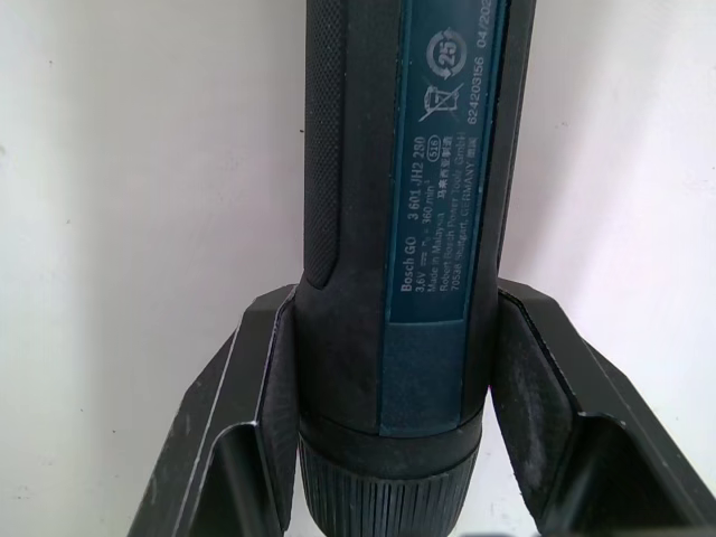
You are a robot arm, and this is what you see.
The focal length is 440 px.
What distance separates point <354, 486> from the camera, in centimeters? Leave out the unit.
8.0
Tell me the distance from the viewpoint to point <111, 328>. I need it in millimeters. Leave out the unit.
120
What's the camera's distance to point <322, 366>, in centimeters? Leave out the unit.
7.6
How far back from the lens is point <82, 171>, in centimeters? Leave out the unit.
10.6
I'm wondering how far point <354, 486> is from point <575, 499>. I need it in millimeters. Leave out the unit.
37
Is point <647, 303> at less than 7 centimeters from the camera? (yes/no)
no
